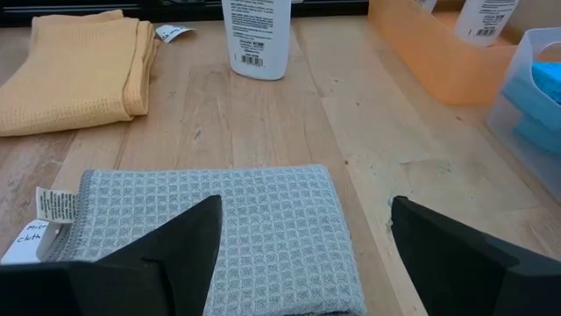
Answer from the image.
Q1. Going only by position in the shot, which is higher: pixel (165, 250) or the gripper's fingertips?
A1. the gripper's fingertips

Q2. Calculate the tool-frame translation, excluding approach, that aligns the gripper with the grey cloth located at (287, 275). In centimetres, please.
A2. left by 0.8; down by 5.7

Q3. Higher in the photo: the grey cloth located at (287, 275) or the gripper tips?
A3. the gripper tips

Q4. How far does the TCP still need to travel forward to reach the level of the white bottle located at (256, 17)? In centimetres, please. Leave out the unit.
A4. 21.1

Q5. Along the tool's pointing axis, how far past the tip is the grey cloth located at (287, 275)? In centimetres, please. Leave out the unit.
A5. 2.8

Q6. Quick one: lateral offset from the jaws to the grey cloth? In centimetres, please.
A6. left by 0.8

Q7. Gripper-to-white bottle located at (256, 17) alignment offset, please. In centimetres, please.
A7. left by 3.6; up by 8.8

